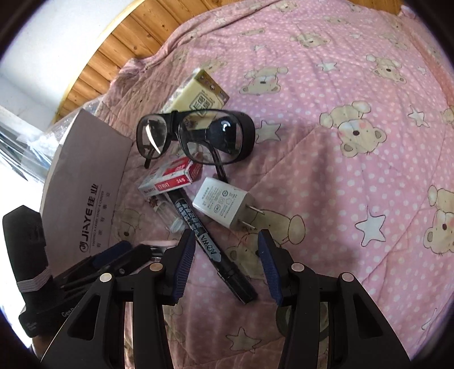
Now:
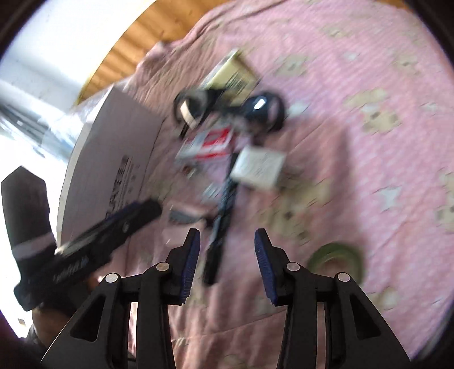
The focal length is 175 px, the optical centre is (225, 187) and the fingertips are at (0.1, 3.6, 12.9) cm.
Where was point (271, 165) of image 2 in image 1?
[234, 202]
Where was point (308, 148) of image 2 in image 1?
[280, 175]
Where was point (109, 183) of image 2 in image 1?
[81, 212]
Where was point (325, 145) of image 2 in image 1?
[298, 172]
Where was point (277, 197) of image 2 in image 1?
[246, 236]
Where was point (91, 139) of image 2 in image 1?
[60, 167]
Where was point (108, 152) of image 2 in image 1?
[77, 181]
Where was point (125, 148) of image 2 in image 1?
[95, 174]
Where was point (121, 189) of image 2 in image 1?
[92, 219]
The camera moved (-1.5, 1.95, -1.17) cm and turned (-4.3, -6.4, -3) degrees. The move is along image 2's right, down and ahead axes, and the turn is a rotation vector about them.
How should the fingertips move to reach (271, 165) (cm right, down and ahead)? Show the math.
Same point in image 1: (234, 202)
Lens distortion: small
With the camera's turn undone = (234, 202) rotated by (4.3, 6.4, 3) degrees = (253, 190)
Disparity in y = 190 - 165 = 25 px
Pixels from centre = 190 - 187 = 3 px
Depth = (focal length * move down - pixels from centre * move ahead) / disparity = (175 * 1.95 - 3 * (-1.17)) / 25 = (341.25 - (-3.51)) / 25 = 344.76 / 25 = 13.8 cm
Right of the camera: about 3.8 cm
Down from the camera: about -1.8 cm
Offset = (right, down, depth) - fingertips = (3.8, -1.8, 13.8) - (0.1, 3.6, 12.9) = (3.7, -5.4, 0.9) cm
Between the fingers? no
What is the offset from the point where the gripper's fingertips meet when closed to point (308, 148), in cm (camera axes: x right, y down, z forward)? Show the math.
Same point in image 1: (280, 175)
Lens distortion: too large to triangulate
Estimated depth: about 14.1 cm
Right of the camera: about 7.5 cm
Down from the camera: about -3.6 cm
Offset = (right, down, depth) - fingertips = (7.5, -3.6, 14.1) - (0.1, 3.6, 12.9) = (7.4, -7.2, 1.2) cm
Between the fingers? no
